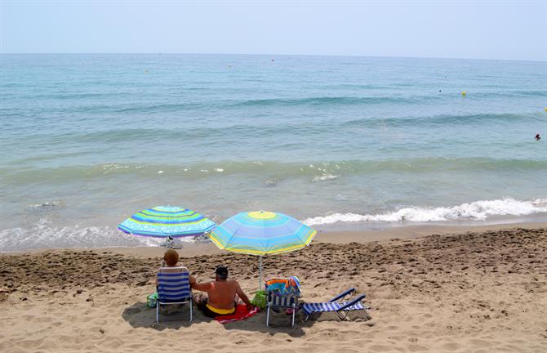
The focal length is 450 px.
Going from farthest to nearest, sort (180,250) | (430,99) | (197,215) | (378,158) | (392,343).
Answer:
1. (430,99)
2. (378,158)
3. (180,250)
4. (197,215)
5. (392,343)

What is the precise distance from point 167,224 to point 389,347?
144 inches

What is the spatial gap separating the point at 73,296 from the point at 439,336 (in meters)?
5.86

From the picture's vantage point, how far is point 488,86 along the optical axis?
54.8 m

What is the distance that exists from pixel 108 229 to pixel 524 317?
30.9ft

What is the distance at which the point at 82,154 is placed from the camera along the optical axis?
19250mm

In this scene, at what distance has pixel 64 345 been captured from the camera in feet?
19.7

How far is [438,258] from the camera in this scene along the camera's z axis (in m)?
9.41

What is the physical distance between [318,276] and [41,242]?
689cm

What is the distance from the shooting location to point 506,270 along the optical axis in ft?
27.9

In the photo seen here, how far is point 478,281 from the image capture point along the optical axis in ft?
26.3

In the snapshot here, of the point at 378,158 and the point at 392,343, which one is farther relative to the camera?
the point at 378,158

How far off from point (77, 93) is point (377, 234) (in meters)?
34.2

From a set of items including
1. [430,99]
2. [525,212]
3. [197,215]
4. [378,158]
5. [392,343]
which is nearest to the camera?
[392,343]

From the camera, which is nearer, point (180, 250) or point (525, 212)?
point (180, 250)

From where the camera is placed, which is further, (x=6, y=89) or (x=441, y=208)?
(x=6, y=89)

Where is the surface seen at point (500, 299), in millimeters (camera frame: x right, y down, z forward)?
(3665, 1981, 7262)

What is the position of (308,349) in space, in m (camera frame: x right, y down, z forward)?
(0.45, 2.24, 5.85)

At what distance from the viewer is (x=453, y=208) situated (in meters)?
13.2

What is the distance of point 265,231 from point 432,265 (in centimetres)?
424

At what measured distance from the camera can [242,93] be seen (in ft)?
135

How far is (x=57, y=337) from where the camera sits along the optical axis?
620 cm

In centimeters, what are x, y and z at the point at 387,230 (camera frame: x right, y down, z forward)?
(298, 142, 1179)
